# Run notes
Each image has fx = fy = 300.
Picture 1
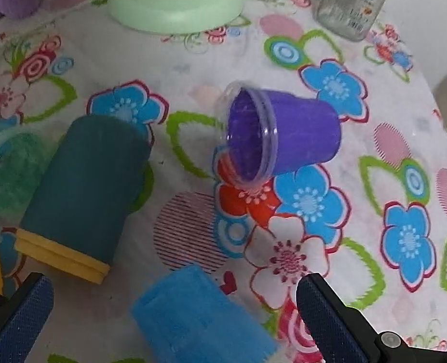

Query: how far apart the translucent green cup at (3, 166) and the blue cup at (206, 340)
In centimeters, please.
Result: 17.2 centimeters.
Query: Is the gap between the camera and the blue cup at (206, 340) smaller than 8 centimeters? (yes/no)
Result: No.
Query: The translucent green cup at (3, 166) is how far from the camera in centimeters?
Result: 16.4 centimeters.
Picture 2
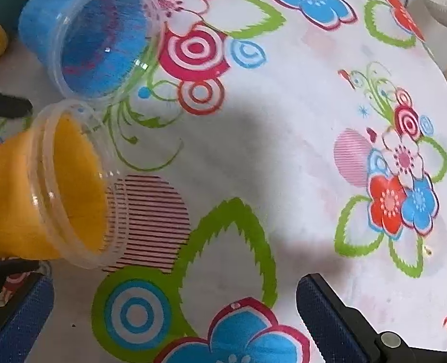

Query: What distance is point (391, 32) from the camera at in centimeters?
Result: 22.1 centimeters.
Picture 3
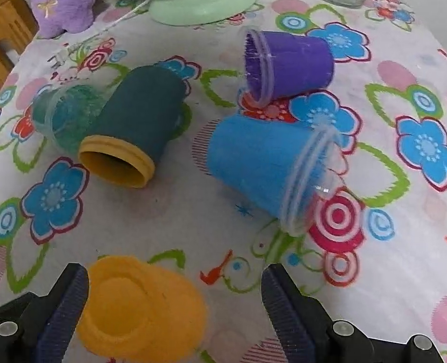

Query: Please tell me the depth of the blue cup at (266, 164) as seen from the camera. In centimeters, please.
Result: 18.1 centimeters.
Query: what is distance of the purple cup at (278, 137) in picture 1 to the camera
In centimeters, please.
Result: 18.1 centimeters.
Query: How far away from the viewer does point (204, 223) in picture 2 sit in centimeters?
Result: 16.2 centimeters.
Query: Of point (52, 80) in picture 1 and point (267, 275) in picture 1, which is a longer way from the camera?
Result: Point (52, 80) in picture 1.
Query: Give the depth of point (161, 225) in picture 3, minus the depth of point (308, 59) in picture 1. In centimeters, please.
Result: -7.7 centimeters.
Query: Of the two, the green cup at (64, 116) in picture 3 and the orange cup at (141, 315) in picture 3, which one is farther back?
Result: The green cup.
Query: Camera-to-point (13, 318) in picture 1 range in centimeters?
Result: 6.7 centimeters.
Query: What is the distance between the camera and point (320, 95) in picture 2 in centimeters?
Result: 19.1 centimeters.
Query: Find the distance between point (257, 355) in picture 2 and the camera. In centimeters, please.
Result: 14.4 centimeters.
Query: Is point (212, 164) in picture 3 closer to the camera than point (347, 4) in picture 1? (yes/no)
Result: Yes.
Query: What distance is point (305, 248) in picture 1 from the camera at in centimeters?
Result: 22.3 centimeters.
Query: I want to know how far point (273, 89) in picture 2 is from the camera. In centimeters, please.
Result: 18.8 centimeters.
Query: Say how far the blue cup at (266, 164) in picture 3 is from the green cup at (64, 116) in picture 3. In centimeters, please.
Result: 18.2 centimeters.
